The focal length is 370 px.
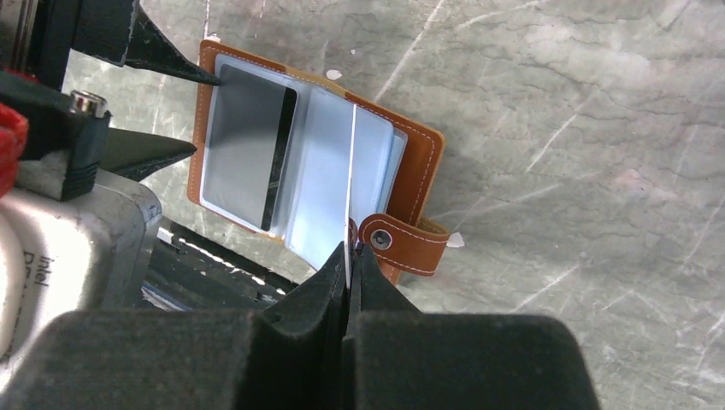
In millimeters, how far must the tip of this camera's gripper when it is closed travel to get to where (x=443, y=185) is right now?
64

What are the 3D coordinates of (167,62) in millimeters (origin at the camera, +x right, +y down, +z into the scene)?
(-86, -60, 156)

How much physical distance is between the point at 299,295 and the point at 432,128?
118mm

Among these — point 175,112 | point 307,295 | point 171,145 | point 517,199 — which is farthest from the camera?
point 175,112

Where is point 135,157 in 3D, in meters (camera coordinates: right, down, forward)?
(-0.102, -0.020, 0.160)

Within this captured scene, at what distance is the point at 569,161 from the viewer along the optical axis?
0.533 feet

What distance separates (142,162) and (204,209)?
0.321ft

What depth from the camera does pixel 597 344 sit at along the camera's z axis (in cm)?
18.3

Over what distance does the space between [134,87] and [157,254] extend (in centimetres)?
12.6

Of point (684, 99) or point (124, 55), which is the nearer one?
point (124, 55)

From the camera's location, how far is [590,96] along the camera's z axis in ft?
0.500

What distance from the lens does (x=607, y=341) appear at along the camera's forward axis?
0.181m

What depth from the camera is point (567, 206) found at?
16.9 cm

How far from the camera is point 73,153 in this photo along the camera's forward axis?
6.3cm

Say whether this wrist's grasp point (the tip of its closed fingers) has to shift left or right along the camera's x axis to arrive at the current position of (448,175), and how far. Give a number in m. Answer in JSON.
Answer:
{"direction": "right", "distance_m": 0.045}

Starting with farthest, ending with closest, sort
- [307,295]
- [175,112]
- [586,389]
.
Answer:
[175,112], [307,295], [586,389]

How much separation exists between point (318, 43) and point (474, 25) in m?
0.077

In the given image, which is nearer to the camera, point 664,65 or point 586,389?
point 586,389

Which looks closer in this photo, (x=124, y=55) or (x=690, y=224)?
(x=124, y=55)

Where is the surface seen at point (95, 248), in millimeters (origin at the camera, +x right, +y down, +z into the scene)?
(-47, 8, 62)

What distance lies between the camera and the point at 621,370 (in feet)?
0.598

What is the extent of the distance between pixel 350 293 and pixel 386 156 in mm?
87

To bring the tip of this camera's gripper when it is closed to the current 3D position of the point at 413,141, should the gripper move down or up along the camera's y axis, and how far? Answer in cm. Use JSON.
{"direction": "up", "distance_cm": 4.8}

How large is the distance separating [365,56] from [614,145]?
0.388ft

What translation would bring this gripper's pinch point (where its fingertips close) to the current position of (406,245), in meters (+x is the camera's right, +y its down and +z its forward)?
(0.022, 0.000, 0.013)

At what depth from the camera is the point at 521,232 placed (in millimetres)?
180

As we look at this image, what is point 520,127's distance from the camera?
0.544 ft
